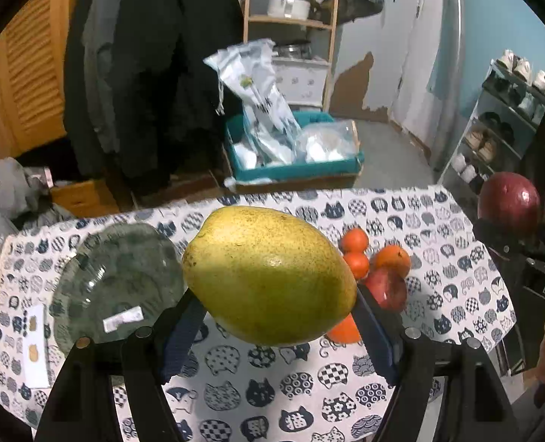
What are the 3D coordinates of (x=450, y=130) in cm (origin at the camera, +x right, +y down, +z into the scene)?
(114.2, -59.0, 108.3)

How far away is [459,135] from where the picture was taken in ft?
3.350

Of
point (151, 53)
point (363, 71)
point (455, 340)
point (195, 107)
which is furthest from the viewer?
point (363, 71)

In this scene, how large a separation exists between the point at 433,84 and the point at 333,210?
164.5 centimetres

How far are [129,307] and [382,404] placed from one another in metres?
0.371

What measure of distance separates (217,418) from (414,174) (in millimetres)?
1497

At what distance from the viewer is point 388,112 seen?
1639mm

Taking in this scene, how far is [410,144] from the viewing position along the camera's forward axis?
58.86 inches

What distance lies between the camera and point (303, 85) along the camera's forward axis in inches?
26.54

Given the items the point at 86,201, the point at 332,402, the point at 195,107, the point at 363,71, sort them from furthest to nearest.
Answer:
1. the point at 363,71
2. the point at 86,201
3. the point at 195,107
4. the point at 332,402

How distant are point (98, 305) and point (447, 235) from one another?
675mm

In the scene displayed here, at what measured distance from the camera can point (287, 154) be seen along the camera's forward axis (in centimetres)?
58.4

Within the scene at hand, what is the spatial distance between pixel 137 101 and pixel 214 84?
194mm

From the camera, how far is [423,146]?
4.761 feet

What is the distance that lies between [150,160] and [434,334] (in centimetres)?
71.7

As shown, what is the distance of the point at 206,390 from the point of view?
204 mm

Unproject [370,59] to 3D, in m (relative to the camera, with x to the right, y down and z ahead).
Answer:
(0.709, -1.181, 1.271)

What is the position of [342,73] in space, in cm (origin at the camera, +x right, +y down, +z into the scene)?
(49.3, -105.8, 135.9)

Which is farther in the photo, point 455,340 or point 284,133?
point 284,133

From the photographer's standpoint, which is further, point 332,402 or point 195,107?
point 195,107

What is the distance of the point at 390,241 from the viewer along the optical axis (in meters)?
0.395

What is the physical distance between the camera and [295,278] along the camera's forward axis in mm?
80

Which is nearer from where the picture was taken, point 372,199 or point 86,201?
point 372,199
